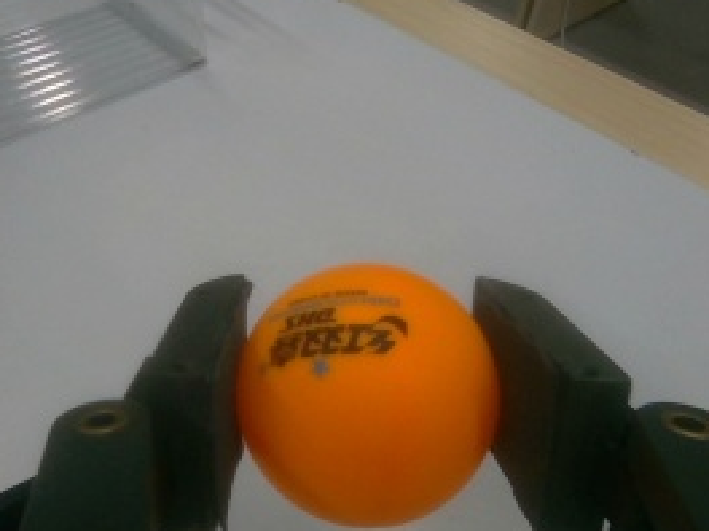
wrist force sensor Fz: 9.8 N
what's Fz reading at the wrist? Fz is reading 9.8 N.
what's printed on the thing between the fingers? dark lettering and a small star
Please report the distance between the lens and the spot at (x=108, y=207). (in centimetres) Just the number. 23.4
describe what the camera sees A dark two-finger gripper has an orange ball between its fingers over a pale tabletop, with a clear ridged plastic container at the top left.
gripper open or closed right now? closed on a ball
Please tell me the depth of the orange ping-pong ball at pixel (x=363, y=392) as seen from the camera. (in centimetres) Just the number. 7.0
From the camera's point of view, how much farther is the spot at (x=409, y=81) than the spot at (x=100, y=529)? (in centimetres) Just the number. 26.6
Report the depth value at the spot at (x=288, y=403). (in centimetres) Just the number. 7.2
